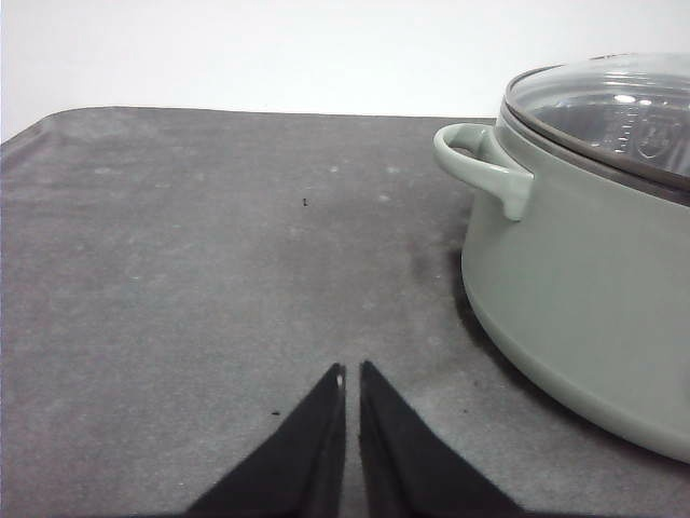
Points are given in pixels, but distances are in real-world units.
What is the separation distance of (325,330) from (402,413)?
220 mm

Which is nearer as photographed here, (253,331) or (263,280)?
(253,331)

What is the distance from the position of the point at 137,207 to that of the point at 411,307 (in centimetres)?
27.1

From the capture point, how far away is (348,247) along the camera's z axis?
15.93 inches

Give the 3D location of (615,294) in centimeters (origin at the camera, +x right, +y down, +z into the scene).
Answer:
(10.7, 1.5, 20.5)

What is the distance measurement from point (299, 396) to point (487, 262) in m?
0.128

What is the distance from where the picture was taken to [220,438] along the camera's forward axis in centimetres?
24.5

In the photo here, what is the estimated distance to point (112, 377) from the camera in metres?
0.276

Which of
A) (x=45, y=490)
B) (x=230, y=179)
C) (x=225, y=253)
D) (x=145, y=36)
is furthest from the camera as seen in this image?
(x=145, y=36)

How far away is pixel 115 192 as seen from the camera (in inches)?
18.48

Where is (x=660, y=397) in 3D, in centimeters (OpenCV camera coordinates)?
(12.7, 5.9, 20.8)

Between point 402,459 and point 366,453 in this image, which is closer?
point 402,459

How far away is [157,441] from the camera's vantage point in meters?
0.242

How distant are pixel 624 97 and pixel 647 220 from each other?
195mm

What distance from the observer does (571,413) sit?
26.6 cm

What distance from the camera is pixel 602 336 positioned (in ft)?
0.707

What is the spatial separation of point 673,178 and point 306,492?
175mm

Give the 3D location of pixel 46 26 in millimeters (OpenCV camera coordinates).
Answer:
(-400, -297, 627)

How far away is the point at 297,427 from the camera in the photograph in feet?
0.307

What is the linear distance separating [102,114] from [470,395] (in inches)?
24.87

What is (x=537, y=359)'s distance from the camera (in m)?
0.249

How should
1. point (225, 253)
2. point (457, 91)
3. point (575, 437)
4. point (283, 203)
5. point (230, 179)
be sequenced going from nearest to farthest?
point (575, 437) → point (225, 253) → point (283, 203) → point (230, 179) → point (457, 91)
